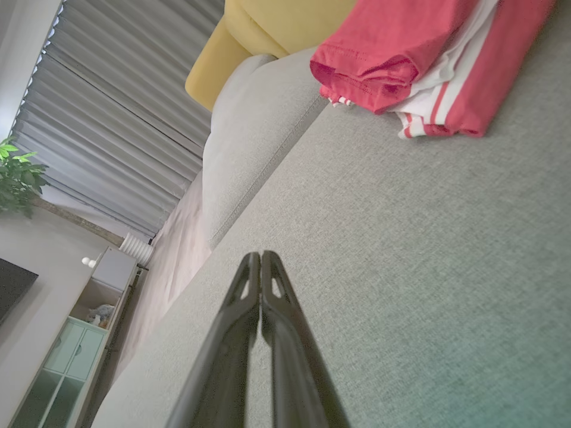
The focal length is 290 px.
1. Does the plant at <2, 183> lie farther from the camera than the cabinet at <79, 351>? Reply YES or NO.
YES
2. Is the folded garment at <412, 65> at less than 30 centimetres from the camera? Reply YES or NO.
YES
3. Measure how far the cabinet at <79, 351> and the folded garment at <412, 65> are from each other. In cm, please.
about 248.8 centimetres
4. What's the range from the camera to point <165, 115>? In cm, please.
about 332.7 centimetres
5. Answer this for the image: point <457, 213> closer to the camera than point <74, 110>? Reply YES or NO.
YES
